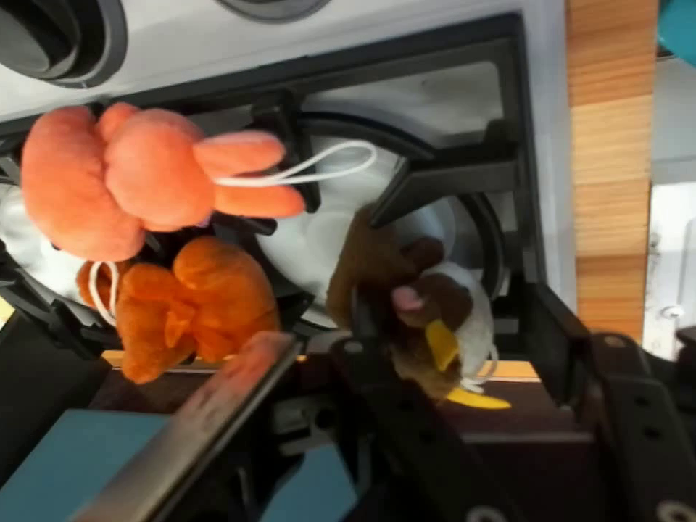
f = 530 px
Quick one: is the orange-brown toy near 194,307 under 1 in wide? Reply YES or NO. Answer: NO
